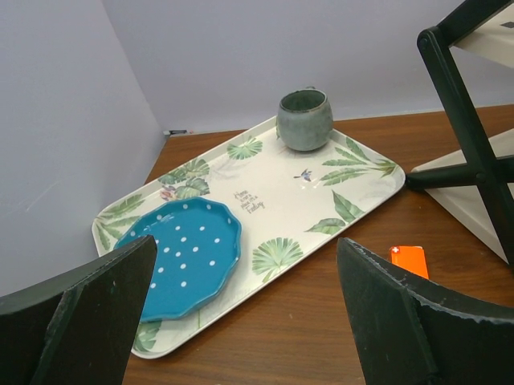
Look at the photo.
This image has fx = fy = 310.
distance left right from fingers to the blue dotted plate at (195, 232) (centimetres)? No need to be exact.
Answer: 9 cm to the left.
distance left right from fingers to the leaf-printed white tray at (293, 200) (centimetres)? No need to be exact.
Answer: 6 cm to the right.
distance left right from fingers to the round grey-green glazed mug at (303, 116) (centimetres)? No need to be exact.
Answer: 8 cm to the right.
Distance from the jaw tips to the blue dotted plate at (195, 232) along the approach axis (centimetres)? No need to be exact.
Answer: About 19 cm.
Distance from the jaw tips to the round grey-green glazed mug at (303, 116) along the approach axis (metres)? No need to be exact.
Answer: About 0.35 m.
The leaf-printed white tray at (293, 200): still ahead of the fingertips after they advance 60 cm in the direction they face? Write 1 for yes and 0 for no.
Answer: 0
